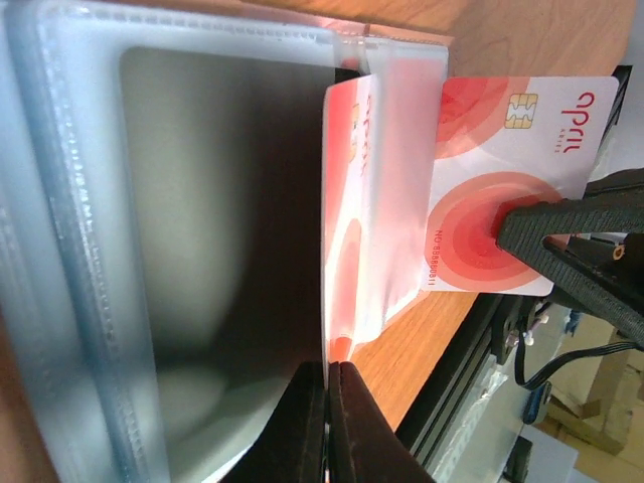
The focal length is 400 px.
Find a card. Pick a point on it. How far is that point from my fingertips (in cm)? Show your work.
Where the fingertips would meet: at (324, 386), depth ≈ 9.5 cm
Card: at (519, 138), depth ≈ 13.5 cm
Forward = object depth - fingertip depth = 13.5 - 9.5 = 4.0 cm
Right of the fingertips ≈ 6.8 cm
Down from the fingertips ≈ -7.1 cm
Total distance = sqrt(forward^2 + right^2 + down^2) = sqrt(4.0^2 + 6.8^2 + (-7.1)^2) = 10.6 cm
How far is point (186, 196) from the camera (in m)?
0.07
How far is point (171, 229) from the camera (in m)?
0.07
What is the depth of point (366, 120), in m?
0.10
